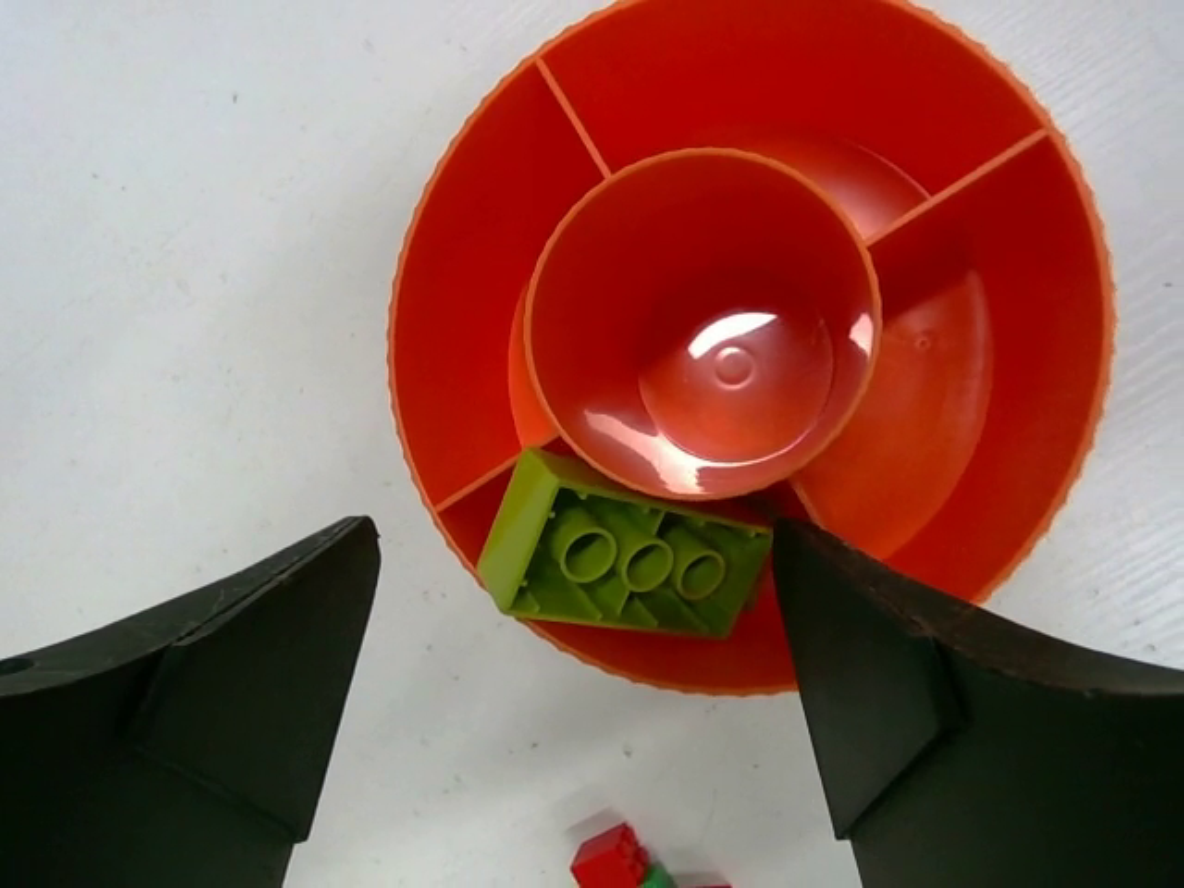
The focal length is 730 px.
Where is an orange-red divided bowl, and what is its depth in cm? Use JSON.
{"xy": [659, 235], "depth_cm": 15.8}
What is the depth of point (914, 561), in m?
0.17
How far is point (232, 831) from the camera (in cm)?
9.3
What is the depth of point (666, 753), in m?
0.25
